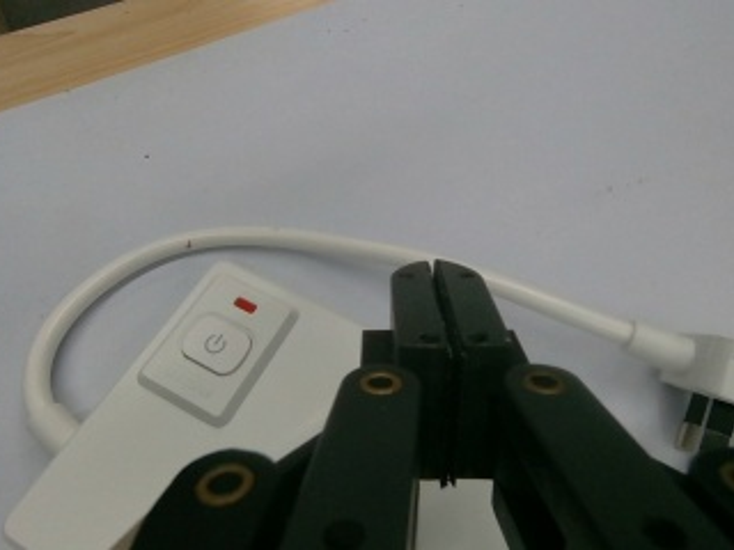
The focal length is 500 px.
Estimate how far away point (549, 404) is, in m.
0.068
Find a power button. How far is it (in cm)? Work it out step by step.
Pixel: (216, 342)
Edges: (205, 367), (227, 322)
Span in the image = √((227 − 205)² + (367 − 322)²) = 50 px
True span ≈ 1.4 cm
Distance = focal length × true span / span in the image = 500 × 1.4 / 50 = 14.0 cm
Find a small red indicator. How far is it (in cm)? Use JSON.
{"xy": [244, 303], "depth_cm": 14.3}
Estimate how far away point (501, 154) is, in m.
0.213
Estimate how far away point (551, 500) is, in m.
0.058
